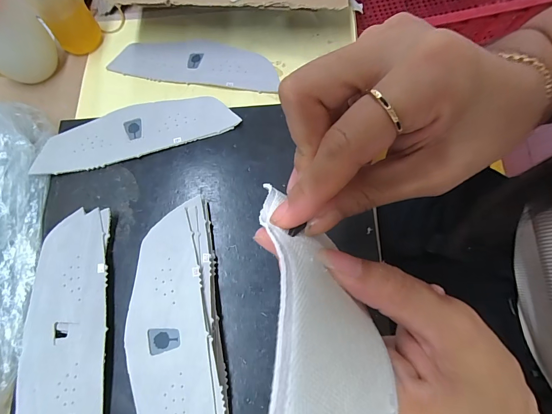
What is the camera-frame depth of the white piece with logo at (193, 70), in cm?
35.6
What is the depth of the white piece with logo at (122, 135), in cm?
31.0
